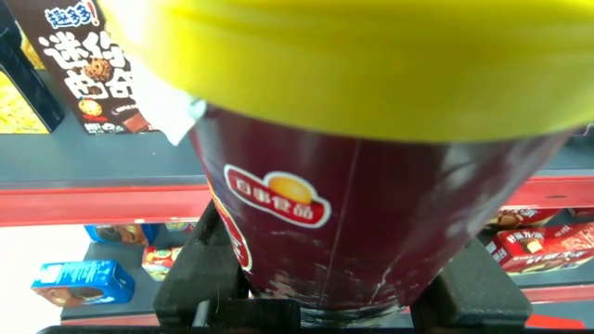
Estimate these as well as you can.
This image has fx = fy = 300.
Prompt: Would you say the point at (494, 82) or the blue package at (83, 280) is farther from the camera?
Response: blue package at (83, 280)

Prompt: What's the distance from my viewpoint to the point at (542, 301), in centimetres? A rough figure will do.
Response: 72

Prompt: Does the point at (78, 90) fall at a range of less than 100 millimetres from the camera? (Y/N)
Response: N

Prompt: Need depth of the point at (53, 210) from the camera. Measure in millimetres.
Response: 306

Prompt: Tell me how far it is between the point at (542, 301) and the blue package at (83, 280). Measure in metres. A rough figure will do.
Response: 0.98

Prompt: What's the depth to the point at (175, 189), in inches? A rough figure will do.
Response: 12

